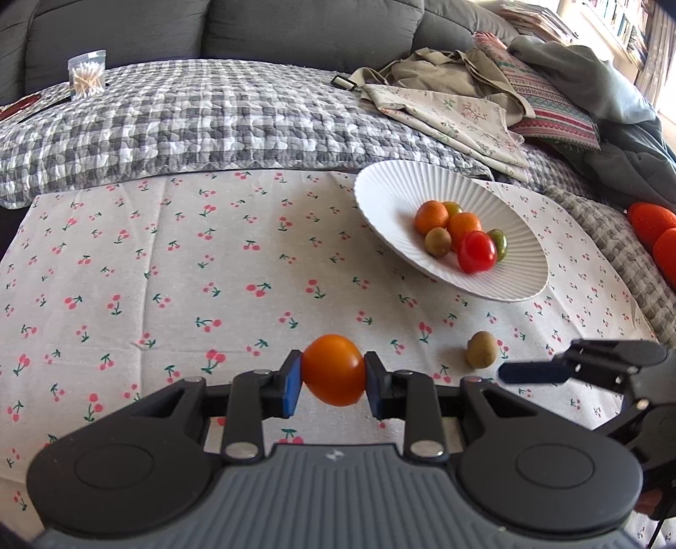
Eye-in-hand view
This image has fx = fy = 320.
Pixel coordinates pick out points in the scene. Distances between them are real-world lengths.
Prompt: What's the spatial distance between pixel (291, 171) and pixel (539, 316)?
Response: 31.3 cm

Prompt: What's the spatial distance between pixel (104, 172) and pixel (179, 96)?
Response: 13.6 cm

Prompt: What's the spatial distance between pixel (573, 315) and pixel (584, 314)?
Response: 2.7 cm

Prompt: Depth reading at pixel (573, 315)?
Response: 28.6 cm

